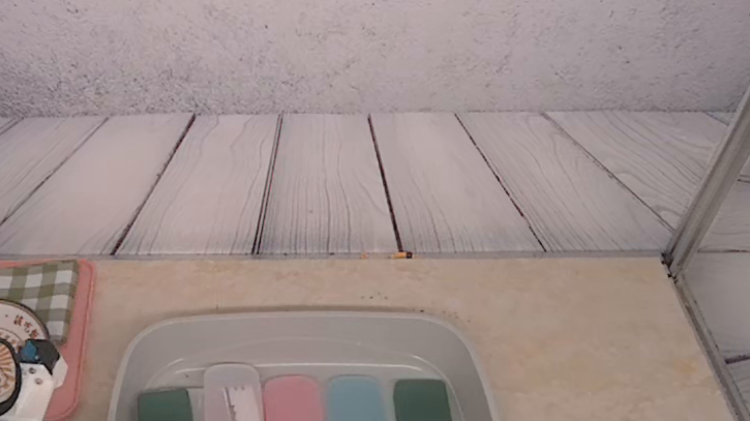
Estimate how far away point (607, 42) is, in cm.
99.7
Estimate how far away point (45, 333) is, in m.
1.097
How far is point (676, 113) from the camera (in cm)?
107.5
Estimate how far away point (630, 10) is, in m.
0.967
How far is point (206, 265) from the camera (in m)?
1.237
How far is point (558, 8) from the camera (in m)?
0.965
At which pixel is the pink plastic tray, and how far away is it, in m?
(72, 354), 1.110 m
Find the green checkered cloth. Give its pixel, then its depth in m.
(45, 287), 1.185 m
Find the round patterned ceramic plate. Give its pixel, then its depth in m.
(5, 324), 1.121 m
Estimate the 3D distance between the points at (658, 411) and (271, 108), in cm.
66.5
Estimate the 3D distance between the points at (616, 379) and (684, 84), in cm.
40.5
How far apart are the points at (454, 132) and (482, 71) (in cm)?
9.8
